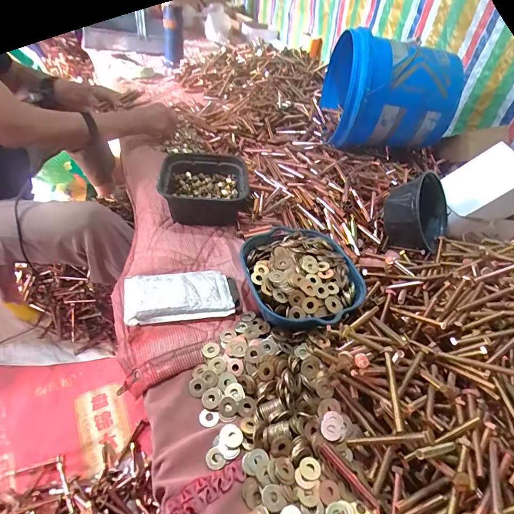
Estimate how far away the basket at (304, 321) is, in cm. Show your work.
Endpoints: (245, 278), (363, 278)
Physical size ≈ 19.5 cm
Size in the image = 363 - 245 = 118 px
Focal length ≈ 350 px
Depth = focal length * physical size / size in the image = 350 * 19.5 / 118 = 57.8 cm
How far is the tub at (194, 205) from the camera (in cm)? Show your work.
Endpoints: (156, 188), (250, 188)
Physical size ≈ 20.1 cm
Size in the image = 250 - 156 = 94 px
Depth = focal length * physical size / size in the image = 350 * 20.1 / 94 = 74.8 cm
